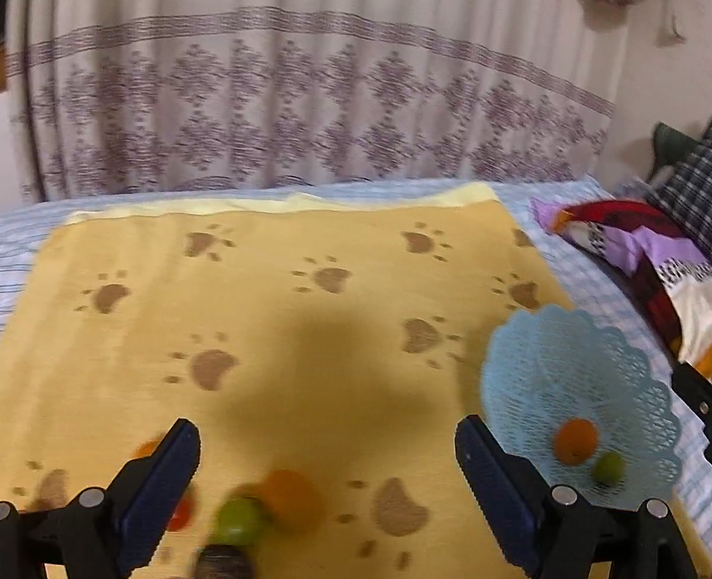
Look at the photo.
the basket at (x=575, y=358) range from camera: 30.2 centimetres
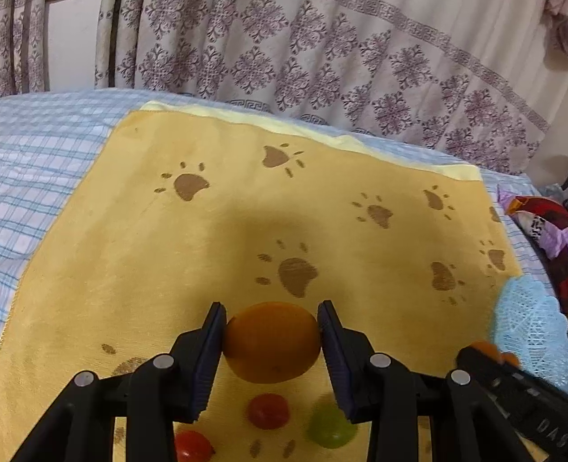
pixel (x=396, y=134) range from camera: 74.5 centimetres
